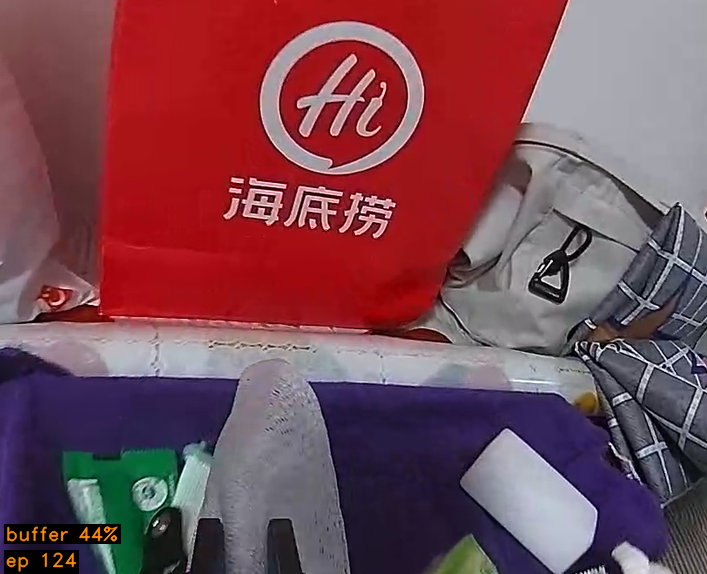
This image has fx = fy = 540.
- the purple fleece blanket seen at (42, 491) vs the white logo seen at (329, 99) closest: purple fleece blanket
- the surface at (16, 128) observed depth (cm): 22.2
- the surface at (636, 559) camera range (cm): 20.4
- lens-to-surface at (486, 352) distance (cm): 34.8
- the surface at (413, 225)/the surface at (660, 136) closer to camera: surface at (413, 225)
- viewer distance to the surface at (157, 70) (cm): 22.3
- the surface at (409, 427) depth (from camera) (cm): 29.1
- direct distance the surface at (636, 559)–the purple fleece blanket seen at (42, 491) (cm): 27.0
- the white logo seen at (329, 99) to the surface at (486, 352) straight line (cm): 18.9
